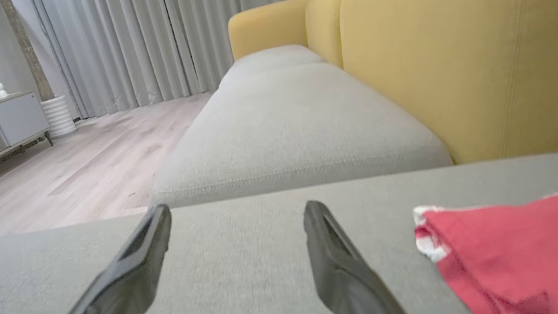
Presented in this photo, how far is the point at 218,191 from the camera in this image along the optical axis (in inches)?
22.82

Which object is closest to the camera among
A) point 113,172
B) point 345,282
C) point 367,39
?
point 345,282

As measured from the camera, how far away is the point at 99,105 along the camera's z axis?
3637mm

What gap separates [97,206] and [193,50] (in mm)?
2553

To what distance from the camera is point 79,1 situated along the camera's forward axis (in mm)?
3269

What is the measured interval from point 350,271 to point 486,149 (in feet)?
1.872

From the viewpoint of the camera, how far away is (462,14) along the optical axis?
56.7 cm

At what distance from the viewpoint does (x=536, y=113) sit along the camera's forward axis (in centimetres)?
50.6

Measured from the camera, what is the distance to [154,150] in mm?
2003

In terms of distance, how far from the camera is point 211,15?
3.443m

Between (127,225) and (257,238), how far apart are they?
0.645 feet

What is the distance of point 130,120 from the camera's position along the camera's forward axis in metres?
3.029

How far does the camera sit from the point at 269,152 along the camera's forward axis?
61.9 centimetres

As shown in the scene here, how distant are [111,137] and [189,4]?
1.675 m

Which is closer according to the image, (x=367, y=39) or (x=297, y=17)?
(x=367, y=39)

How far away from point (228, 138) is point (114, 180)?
1202 mm

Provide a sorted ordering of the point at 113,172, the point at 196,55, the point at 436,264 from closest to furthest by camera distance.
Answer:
1. the point at 436,264
2. the point at 113,172
3. the point at 196,55

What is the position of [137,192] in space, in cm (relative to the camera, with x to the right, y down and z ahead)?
(-65.0, 16.3, 144.1)

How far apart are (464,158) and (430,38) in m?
0.236

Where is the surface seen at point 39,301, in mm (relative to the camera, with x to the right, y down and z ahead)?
(-229, 138, 275)

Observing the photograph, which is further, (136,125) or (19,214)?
(136,125)

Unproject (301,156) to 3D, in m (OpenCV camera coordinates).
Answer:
(0.038, 0.001, 0.595)

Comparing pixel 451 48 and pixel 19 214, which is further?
pixel 19 214
